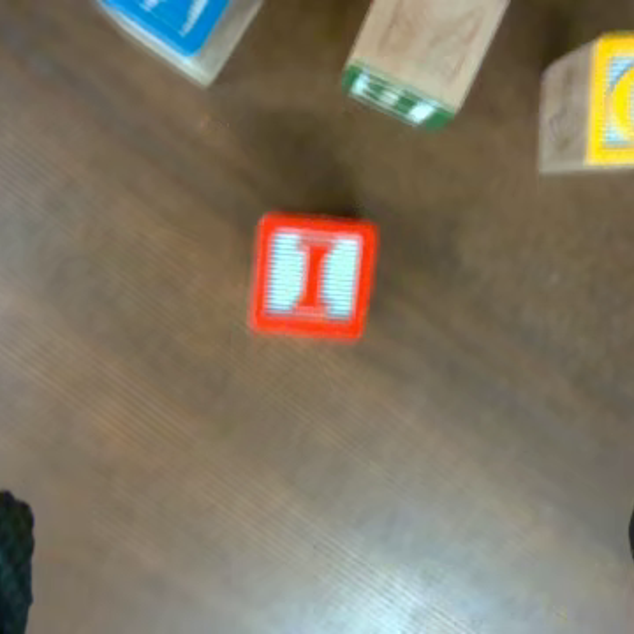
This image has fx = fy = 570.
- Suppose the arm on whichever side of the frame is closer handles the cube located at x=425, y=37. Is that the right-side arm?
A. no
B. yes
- B
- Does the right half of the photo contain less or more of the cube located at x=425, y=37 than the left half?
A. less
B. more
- B
